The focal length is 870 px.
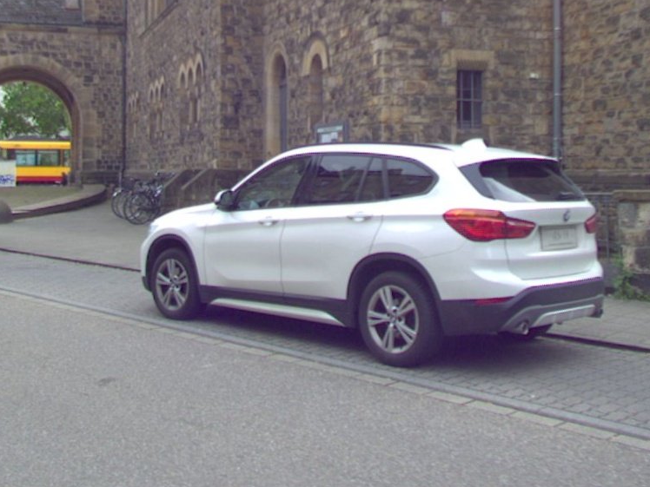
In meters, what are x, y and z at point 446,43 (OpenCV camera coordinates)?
(1.94, -3.11, 13.73)

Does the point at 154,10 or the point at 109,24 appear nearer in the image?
the point at 154,10

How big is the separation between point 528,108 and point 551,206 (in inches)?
342

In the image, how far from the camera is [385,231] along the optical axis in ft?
20.5

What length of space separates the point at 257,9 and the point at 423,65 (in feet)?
22.9

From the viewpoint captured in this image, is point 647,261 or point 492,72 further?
point 492,72

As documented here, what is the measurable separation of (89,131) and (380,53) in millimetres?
22702

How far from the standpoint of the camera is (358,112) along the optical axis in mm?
14341

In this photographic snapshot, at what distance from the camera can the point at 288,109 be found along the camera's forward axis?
704 inches

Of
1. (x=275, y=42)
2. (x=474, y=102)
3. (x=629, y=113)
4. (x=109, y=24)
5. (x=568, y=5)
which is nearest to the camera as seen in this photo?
(x=629, y=113)

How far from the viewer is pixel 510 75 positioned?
14124 mm

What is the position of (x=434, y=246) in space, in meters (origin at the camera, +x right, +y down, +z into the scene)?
(0.74, 0.02, 5.95)

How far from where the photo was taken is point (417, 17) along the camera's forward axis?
13.5 meters

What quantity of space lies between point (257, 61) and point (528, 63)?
7170mm

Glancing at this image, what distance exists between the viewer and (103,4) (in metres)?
33.5

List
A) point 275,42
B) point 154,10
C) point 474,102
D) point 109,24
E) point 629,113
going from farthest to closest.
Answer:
point 109,24, point 154,10, point 275,42, point 474,102, point 629,113

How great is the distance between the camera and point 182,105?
929 inches

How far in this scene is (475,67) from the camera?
14.0 m

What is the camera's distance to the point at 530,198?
5821mm

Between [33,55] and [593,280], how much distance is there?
30.4 m

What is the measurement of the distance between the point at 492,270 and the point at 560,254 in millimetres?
658

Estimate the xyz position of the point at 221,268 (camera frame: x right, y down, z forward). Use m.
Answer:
(-0.90, 0.21, 7.52)

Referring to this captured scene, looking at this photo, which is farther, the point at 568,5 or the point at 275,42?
the point at 275,42
